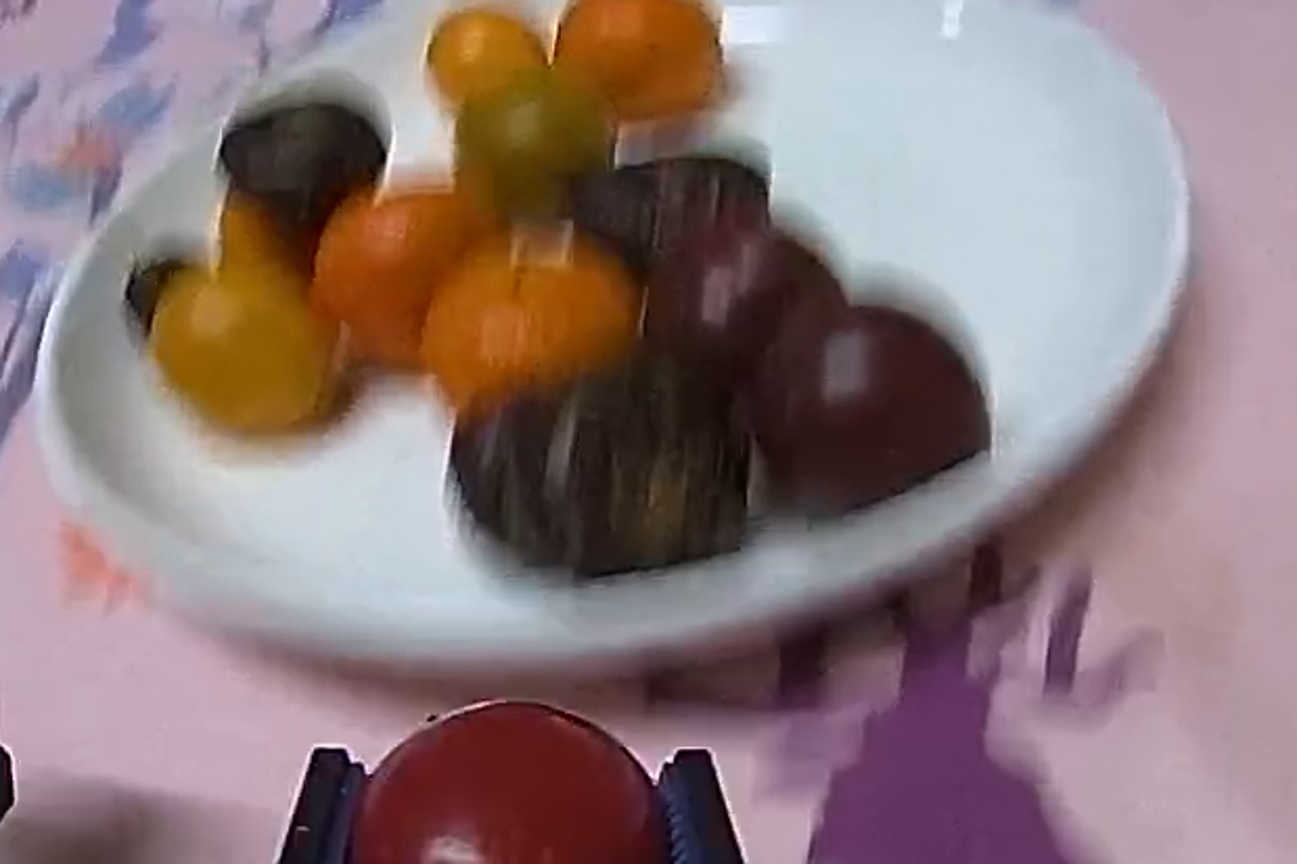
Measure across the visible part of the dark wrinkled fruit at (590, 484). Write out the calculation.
True size ≈ 4.7 cm
Opposite edges: (473, 522), (746, 435)
Apparent size = √((746 - 473)² + (522 - 435)²) = 287 px
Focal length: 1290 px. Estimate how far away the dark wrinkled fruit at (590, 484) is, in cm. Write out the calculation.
Distance from the camera = focal length × true size / apparent size = 1290 × 4.7 / 287 = 21.1 cm
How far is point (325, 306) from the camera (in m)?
0.267
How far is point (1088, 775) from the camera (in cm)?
18.0
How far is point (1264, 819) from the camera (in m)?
0.165
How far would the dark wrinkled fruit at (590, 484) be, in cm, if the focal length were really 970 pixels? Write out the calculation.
Distance from the camera = focal length × true size / apparent size = 970 × 4.7 / 287 = 15.9 cm
